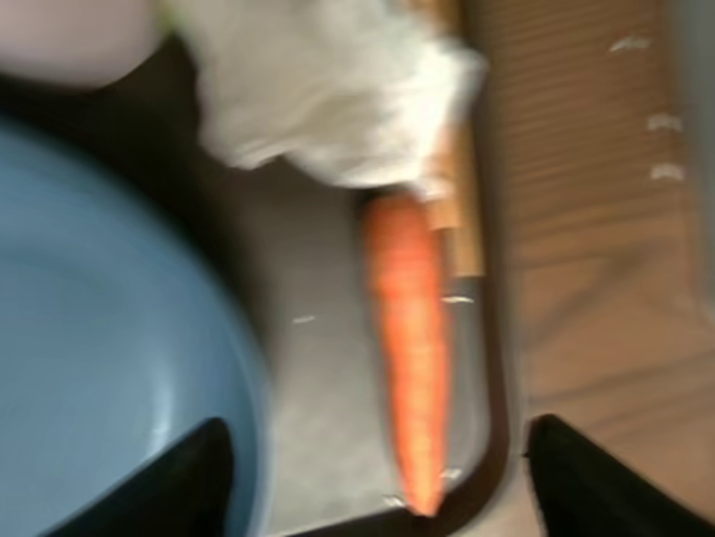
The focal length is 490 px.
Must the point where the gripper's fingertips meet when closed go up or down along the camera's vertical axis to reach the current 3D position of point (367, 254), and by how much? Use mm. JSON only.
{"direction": "up", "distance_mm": 39}

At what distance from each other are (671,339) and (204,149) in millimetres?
229

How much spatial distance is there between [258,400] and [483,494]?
0.408 ft

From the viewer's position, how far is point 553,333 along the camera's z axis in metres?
0.22

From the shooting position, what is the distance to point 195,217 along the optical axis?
0.19 metres

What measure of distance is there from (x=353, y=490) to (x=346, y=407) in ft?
0.13

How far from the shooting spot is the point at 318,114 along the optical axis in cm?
17.0

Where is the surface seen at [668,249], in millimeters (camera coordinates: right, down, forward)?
(147, -9, 220)

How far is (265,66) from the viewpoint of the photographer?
6.41 inches

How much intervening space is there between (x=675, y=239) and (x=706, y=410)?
3.66 inches

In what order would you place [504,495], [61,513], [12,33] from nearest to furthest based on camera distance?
[12,33] → [61,513] → [504,495]

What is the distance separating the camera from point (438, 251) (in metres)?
0.18

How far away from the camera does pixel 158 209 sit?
0.19m

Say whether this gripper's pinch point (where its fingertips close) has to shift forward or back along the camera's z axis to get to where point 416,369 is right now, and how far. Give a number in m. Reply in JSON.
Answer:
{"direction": "forward", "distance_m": 0.086}

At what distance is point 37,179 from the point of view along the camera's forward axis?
0.18 metres

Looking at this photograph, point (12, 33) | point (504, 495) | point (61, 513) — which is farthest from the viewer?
point (504, 495)

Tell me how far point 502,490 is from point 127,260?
7.55 inches

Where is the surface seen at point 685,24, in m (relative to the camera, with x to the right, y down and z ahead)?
(0.140, -0.104, 0.197)

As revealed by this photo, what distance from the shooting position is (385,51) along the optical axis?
6.77 inches

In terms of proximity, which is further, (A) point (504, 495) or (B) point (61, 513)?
(A) point (504, 495)

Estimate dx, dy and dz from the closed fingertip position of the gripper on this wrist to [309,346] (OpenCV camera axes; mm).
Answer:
(-24, -2, 106)

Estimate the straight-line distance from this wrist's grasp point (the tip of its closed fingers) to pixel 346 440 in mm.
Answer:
121

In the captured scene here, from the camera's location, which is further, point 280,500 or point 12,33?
point 280,500

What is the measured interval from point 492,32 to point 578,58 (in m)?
0.04

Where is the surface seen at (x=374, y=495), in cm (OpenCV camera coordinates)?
(0.8, 10.1, 21.4)

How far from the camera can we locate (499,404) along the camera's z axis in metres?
0.22
